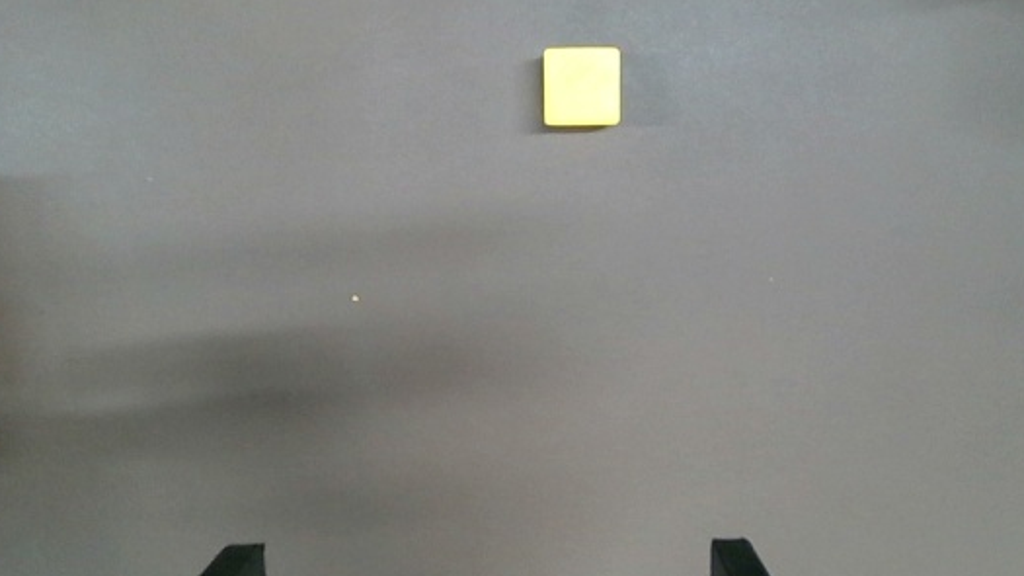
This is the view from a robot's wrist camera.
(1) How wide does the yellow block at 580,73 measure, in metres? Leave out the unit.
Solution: 0.049
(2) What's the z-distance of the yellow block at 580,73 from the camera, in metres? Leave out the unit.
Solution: 0.498
